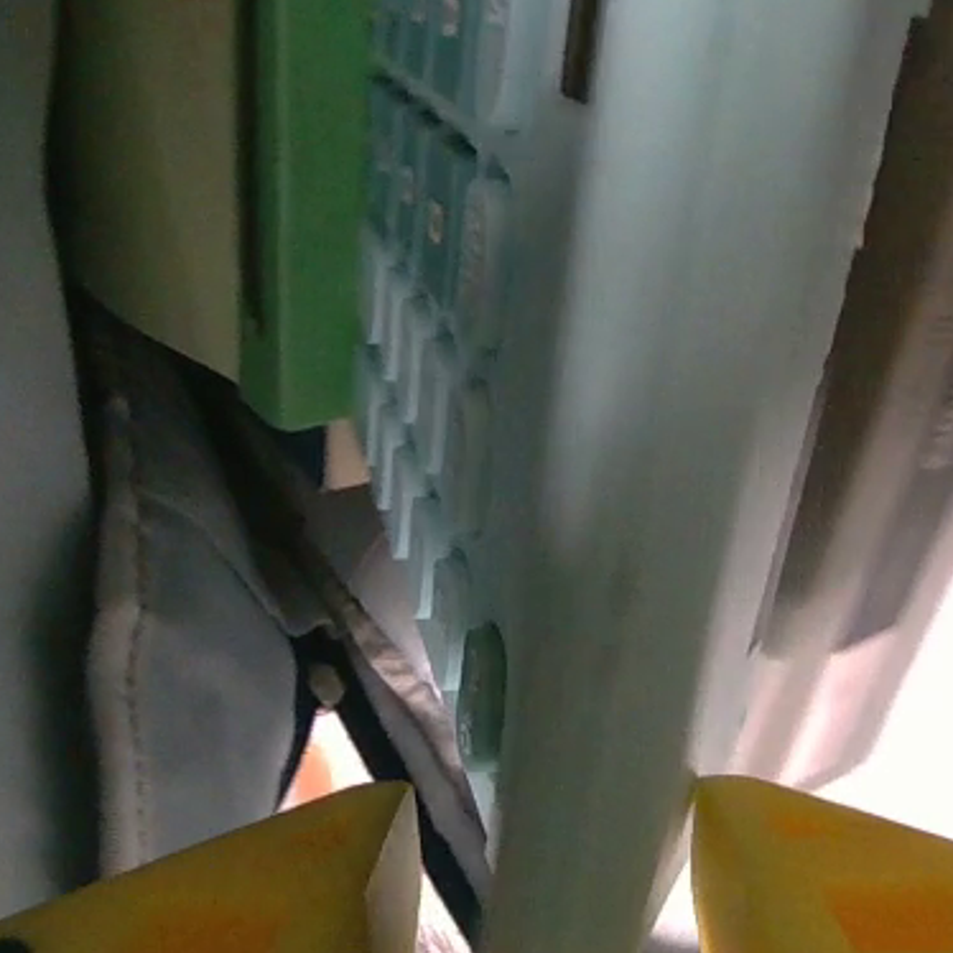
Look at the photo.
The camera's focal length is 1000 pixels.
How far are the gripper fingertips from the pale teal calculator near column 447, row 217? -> About 6.2 cm straight-line.
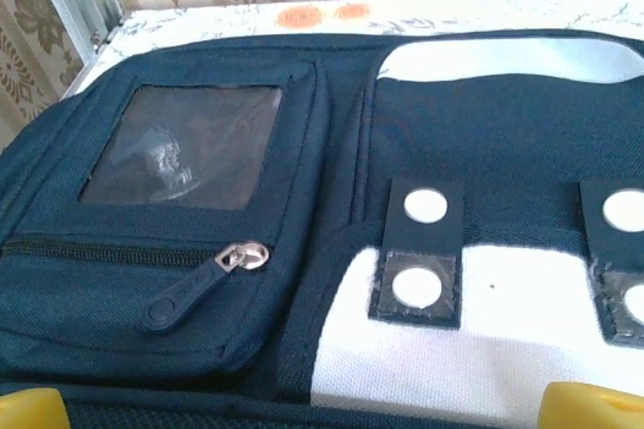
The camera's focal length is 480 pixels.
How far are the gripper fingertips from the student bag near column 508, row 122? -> About 13.7 cm straight-line.
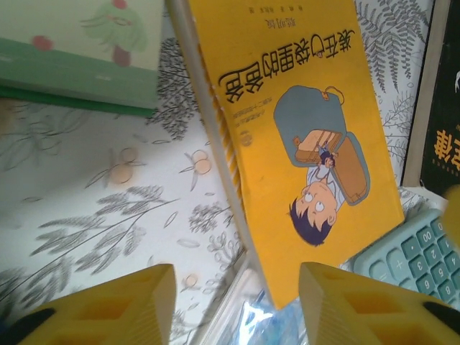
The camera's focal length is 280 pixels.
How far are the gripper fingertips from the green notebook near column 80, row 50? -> About 12.4 cm straight-line.
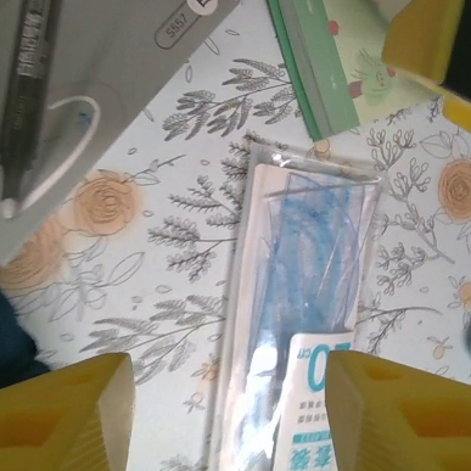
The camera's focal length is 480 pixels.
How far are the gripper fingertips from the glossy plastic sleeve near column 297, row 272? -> About 16.4 cm straight-line.
